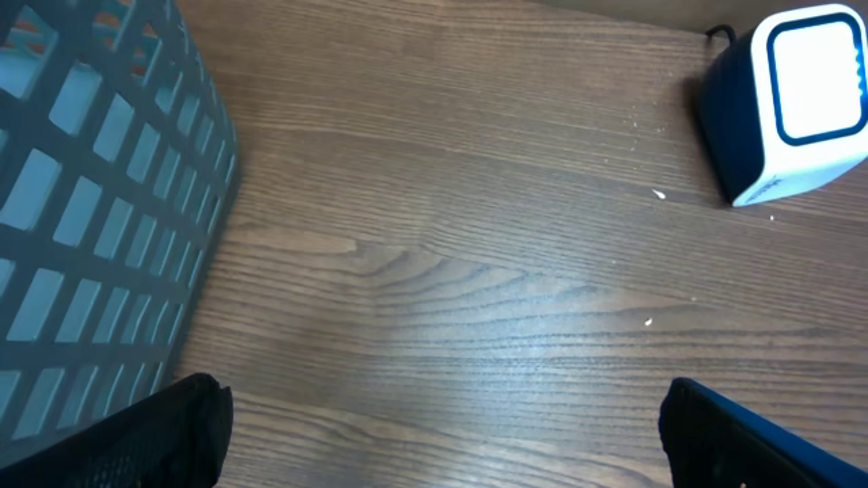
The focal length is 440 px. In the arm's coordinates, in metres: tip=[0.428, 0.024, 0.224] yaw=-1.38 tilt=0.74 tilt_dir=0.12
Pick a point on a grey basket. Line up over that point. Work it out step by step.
Grey basket: at (118, 140)
Spot straight below the gripper: (415, 382)
Error right in the picture ≈ -0.127 m
Error up in the picture ≈ 0.097 m
Picture right, in the arm's axes = (cos(yaw), sin(yaw)) = (cos(-1.38), sin(-1.38)) = (0.190, -0.982)
Picture up, in the arm's axes = (-sin(yaw), cos(yaw)) = (0.982, 0.190)
Move = error right · picture right + error up · picture up = -0.127 · (0.190, -0.982) + 0.097 · (0.982, 0.190) = (0.071, 0.143) m
New position = tip + move = (0.428, 0.024) + (0.071, 0.143) = (0.499, 0.167) m
Distance to move = √(0.071² + 0.143²) = 0.160 m
Lined up before moving (within 0.02 m)? 0.160 ≥ 0.02, so no
